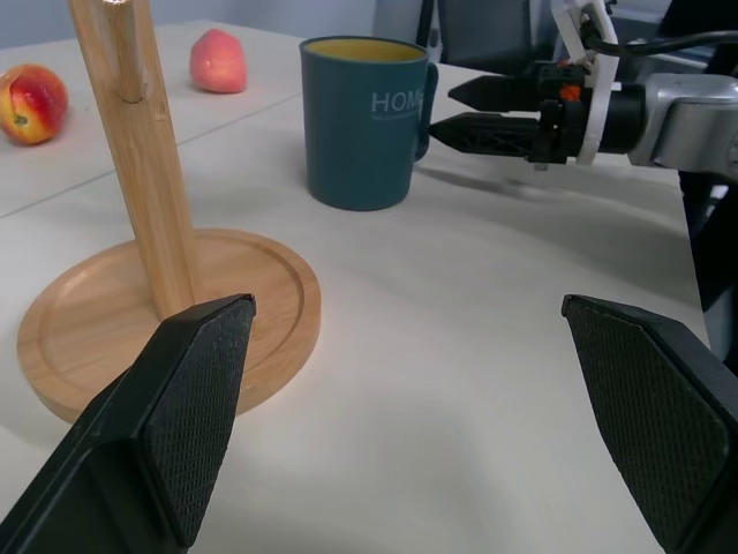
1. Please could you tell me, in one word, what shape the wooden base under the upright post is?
Round
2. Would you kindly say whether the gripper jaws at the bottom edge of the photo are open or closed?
The gripper jaws are open.
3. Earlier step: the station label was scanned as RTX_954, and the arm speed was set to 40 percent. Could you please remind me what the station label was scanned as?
RTX_954
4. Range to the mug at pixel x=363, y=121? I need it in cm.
27.7
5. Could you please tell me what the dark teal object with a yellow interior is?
A mug
